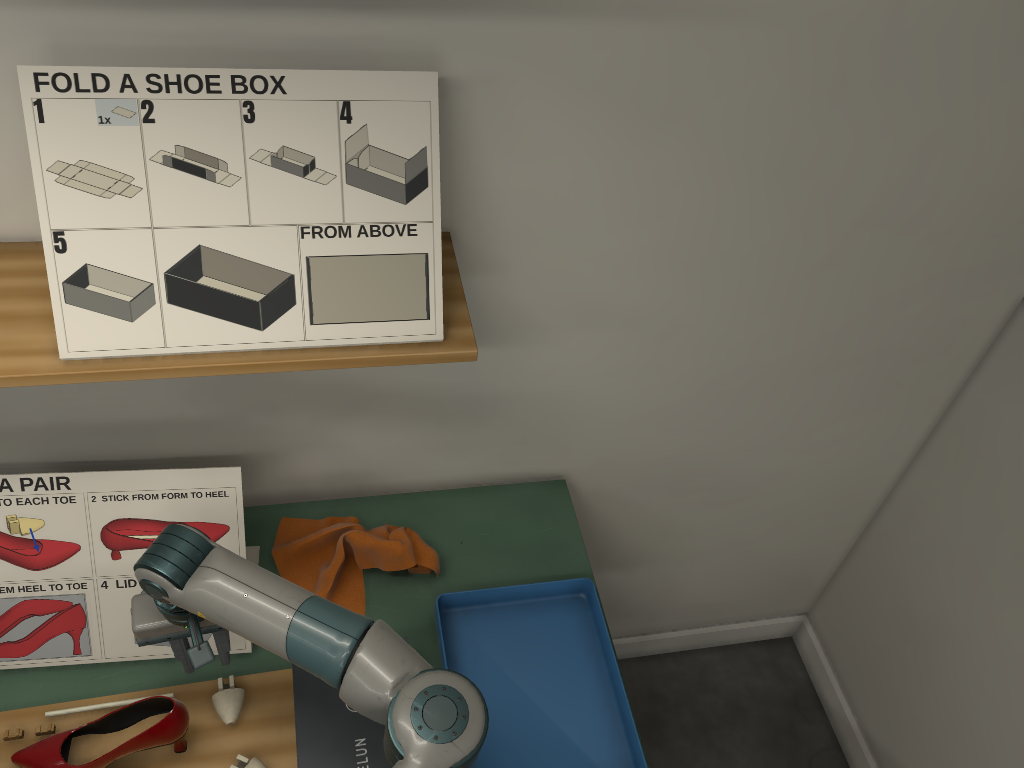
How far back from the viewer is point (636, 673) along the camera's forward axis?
2.251 metres

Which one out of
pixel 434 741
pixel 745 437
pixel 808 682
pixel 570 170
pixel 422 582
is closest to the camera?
pixel 434 741

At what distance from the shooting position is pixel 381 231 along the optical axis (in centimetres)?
99.3

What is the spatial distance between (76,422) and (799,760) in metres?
1.800

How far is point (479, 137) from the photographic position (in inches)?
43.72

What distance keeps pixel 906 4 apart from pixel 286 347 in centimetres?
86.7

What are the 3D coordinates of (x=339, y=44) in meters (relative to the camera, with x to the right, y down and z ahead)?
(-0.194, -0.383, 0.991)

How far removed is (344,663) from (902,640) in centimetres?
148.4

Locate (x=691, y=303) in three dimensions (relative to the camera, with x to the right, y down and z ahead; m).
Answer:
(0.286, -0.128, 1.399)

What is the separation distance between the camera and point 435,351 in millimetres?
1035

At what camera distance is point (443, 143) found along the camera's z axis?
110.7 cm

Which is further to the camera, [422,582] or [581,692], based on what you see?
[422,582]

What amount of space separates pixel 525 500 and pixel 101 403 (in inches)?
28.41

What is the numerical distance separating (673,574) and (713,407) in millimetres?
582

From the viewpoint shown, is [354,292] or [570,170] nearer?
[354,292]

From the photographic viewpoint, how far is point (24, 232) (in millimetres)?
1084

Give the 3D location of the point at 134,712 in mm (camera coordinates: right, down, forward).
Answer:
(-509, 443, 1185)

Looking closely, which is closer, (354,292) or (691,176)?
(354,292)

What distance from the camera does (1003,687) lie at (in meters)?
1.649

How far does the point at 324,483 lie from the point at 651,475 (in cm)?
62.9

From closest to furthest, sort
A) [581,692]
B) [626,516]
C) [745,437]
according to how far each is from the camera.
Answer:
1. [581,692]
2. [745,437]
3. [626,516]

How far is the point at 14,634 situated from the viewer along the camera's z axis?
4.138ft

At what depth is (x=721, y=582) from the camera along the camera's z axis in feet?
6.905
